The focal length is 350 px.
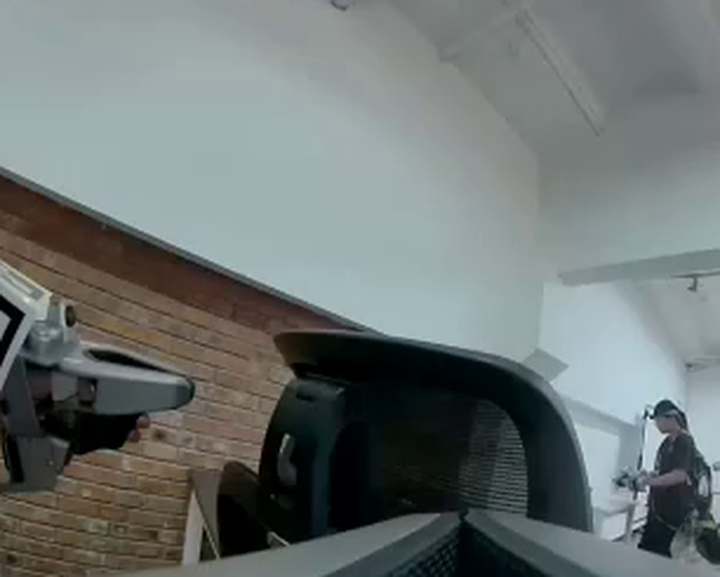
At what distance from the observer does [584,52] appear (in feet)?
5.101

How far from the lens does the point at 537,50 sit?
64.30 inches

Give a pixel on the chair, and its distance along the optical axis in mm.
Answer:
(410,427), 228 mm

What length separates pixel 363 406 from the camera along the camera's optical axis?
24.0 centimetres

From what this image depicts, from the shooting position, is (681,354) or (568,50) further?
(681,354)

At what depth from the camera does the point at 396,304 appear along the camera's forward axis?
155.4 cm

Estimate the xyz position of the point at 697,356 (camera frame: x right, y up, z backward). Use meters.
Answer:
(4.559, -0.824, -3.365)

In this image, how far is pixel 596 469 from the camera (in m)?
2.380

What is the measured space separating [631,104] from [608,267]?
110.9cm

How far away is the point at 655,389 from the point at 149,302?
4429 millimetres

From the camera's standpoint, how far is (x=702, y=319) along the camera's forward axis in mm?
2740

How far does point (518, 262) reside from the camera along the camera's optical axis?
197.0 cm

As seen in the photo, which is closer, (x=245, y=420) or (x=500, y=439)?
(x=500, y=439)

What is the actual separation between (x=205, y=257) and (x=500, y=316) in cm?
144.0

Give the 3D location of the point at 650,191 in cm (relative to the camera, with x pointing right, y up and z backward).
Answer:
(149.1, 58.1, -146.6)

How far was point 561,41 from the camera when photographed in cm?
156.6

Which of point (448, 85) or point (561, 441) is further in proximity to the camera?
point (448, 85)

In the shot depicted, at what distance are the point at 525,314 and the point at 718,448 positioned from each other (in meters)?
4.419
